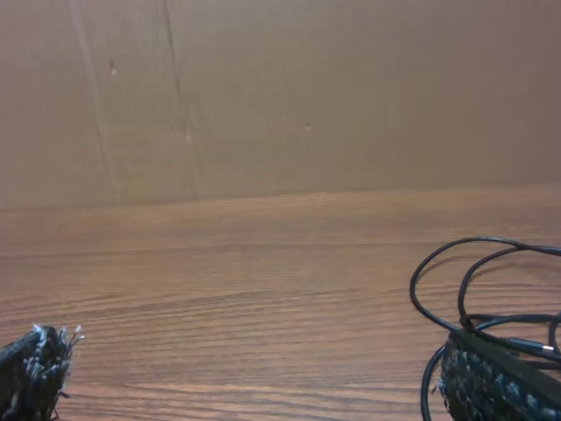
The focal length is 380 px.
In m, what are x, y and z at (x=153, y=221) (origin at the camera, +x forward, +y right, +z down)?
(0.584, -0.199, 0.017)

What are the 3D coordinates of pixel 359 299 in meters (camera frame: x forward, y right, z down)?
(0.388, 0.079, 0.090)

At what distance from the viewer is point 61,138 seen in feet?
2.011

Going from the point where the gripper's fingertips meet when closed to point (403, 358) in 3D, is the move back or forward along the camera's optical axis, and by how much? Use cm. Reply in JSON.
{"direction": "forward", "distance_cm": 22.3}

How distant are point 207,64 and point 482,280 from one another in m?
0.457

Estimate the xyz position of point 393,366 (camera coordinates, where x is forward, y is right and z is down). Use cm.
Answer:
(31.1, 9.1, 12.6)

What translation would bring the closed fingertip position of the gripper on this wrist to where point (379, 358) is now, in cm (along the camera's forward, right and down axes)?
(22.6, 8.7, 8.9)

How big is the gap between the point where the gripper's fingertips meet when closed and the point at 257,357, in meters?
0.252

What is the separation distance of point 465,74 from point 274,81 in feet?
0.903

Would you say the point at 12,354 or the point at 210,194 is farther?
the point at 210,194

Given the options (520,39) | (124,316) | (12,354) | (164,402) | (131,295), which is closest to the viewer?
(12,354)

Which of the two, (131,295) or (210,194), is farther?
(210,194)

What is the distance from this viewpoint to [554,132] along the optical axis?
0.587m

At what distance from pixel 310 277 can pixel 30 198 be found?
1.803 ft

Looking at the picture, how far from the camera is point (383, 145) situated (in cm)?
60.3

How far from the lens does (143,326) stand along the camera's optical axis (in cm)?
37.0

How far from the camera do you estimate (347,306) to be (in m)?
0.380

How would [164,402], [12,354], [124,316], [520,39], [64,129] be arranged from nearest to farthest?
[12,354], [164,402], [124,316], [520,39], [64,129]

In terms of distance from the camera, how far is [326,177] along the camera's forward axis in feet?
2.059

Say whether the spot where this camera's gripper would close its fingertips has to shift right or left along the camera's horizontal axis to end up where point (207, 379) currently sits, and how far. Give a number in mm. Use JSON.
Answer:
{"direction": "left", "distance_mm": 55}

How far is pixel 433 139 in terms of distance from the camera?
0.597 metres

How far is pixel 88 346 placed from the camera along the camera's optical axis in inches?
13.77

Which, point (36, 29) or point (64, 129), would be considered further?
point (64, 129)

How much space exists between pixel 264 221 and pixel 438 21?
36.5 centimetres

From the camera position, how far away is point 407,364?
1.027 feet

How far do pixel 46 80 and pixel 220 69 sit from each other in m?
0.280

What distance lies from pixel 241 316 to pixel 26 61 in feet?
1.718
